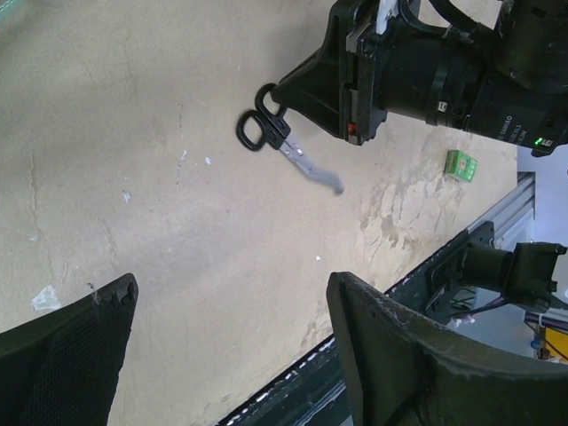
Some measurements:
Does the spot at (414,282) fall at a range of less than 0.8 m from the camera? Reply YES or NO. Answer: YES
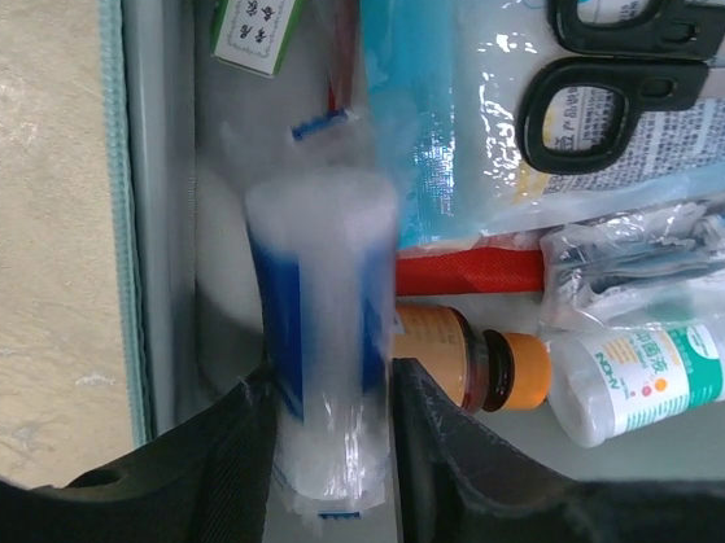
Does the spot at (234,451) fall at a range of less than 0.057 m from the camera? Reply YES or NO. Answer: NO
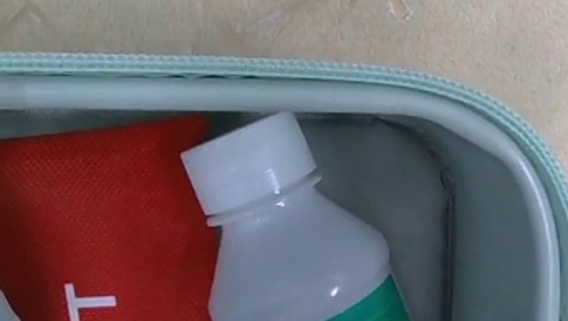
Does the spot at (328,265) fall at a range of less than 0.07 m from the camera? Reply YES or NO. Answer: NO
